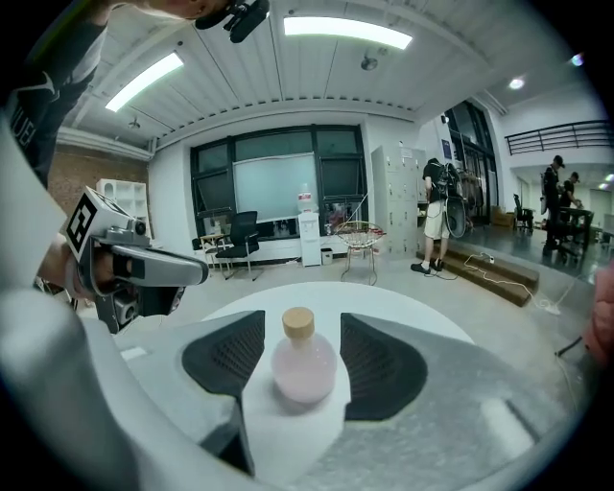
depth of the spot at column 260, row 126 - 2.3 m.
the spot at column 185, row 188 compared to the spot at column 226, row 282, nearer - The spot at column 226, row 282.
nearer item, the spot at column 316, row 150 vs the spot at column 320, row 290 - The spot at column 320, row 290.
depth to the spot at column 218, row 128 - 2.1 m.
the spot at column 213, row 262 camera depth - 2.4 m.
